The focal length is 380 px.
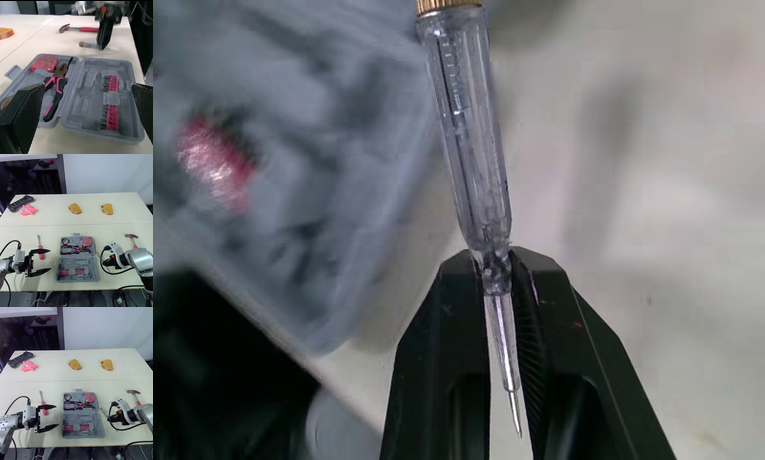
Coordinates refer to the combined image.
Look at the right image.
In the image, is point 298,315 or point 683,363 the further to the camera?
point 298,315

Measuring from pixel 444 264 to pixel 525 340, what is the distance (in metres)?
0.023

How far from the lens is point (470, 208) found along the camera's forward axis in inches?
3.31

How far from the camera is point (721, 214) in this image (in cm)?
10.0

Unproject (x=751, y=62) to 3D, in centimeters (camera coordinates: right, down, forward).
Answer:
(7.2, -4.2, 9.2)

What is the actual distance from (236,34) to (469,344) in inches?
6.14

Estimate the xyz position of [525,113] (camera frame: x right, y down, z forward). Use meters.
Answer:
(0.020, -0.036, 0.115)

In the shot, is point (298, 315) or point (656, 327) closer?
point (656, 327)

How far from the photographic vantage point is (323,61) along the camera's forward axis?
0.130m

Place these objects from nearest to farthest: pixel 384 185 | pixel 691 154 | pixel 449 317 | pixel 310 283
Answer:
pixel 449 317
pixel 691 154
pixel 384 185
pixel 310 283

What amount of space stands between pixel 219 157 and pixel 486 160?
129 mm

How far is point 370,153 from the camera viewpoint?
0.429 ft

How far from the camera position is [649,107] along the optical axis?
10.2 cm

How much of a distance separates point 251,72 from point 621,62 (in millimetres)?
136

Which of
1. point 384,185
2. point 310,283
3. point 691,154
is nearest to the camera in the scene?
point 691,154

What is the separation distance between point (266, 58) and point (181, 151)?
65mm

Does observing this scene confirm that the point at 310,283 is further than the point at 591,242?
Yes

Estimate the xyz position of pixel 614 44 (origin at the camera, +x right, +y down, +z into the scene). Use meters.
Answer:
(0.043, -0.051, 0.102)

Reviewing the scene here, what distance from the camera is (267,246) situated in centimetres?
16.0

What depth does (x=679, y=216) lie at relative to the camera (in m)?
0.104

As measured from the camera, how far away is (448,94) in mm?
73

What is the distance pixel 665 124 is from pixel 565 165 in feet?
0.094

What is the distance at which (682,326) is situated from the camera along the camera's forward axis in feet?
0.351
